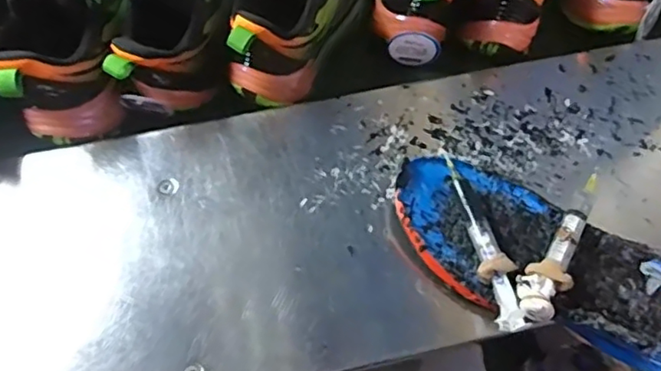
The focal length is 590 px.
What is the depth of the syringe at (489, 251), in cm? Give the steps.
Edge pixels: (445, 151), (505, 331)
Actual span ≈ 14.8 cm
Apparent span = sqrt((505 - 445)^2 + (331 - 151)^2) = 190 px
Distance from the camera = focal length * actual span / apparent span = 590 * 14.8 / 190 = 46.0 cm
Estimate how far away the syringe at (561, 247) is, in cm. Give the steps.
Edge pixels: (597, 176), (519, 304)
Actual span ≈ 11.3 cm
Apparent span = sqrt((597 - 519)^2 + (304 - 176)^2) = 150 px
Distance from the camera = focal length * actual span / apparent span = 590 * 11.3 / 150 = 44.4 cm
